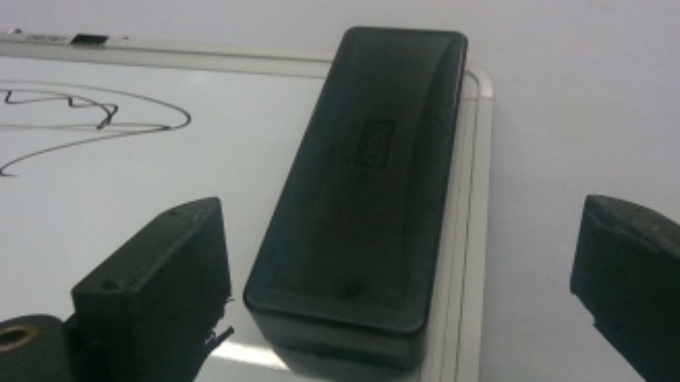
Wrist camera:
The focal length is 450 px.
Operator: Does `assert z(the black whiteboard eraser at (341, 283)) >= z(the scribble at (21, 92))` pass, with z the distance along the camera's optical axis?
Robot: no
Operator: Does the scribble fall inside the left half of the frame?
Robot: yes
Operator: Copying the photo's arrangement of the black whiteboard eraser and the scribble onto a shelf, which side would the scribble occupy, left or right?
Robot: left
Operator: Raising the minimum range of a depth filter until one of the scribble or the black whiteboard eraser is dropped, which goes first?
Robot: the black whiteboard eraser
